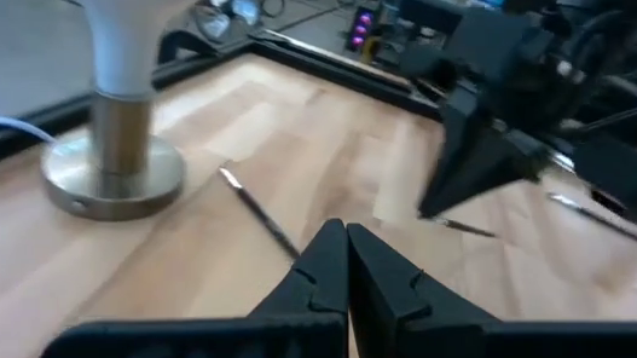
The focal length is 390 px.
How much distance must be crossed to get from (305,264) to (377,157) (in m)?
0.390

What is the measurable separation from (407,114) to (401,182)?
8.46 inches

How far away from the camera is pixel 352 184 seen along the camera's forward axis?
39.6 centimetres

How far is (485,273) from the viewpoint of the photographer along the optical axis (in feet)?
1.099

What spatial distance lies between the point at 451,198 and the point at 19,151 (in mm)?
324

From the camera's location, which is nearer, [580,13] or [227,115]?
[580,13]

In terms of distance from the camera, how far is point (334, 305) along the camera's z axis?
63 millimetres

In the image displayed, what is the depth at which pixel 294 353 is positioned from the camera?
0.037 m

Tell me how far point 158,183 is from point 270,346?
27.5cm

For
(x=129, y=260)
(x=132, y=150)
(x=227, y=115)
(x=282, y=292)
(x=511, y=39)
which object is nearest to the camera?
(x=282, y=292)

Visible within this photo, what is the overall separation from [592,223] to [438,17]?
1.788 ft

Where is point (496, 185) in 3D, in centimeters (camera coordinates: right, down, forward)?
(12.3, 0.5, 27.2)

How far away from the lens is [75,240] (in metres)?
0.242

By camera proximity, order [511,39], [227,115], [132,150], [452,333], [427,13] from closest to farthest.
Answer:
[452,333], [511,39], [132,150], [227,115], [427,13]

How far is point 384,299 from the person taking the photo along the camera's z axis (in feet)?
0.222

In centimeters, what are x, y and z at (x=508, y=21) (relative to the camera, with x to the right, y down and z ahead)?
(10.8, -9.0, 22.0)

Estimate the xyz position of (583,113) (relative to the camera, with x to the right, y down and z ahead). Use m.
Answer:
(0.573, -0.143, 0.844)

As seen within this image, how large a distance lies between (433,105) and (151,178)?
1.502 ft

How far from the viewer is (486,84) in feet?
0.816

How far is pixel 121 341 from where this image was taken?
0.036m

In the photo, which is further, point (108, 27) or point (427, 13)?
point (427, 13)

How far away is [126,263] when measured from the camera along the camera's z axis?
240 mm
